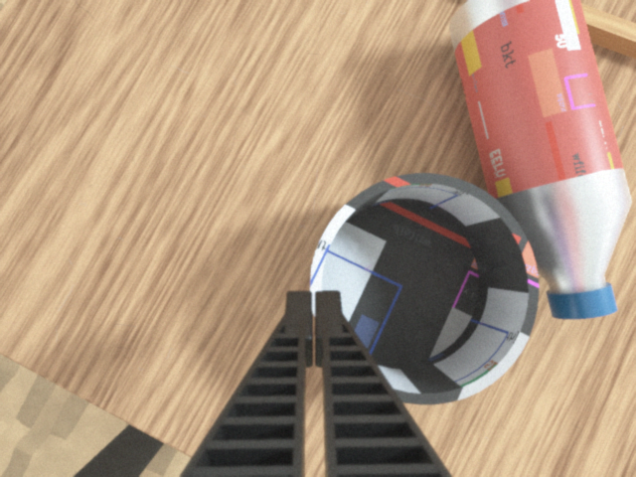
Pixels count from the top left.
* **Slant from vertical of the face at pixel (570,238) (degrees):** 51
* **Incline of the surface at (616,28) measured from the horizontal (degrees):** 1
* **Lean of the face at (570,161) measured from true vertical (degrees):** 74
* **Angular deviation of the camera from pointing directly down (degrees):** 4
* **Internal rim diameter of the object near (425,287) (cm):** 10
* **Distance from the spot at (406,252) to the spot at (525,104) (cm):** 10
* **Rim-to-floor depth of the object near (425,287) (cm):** 5
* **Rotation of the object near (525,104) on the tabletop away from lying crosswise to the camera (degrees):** 78
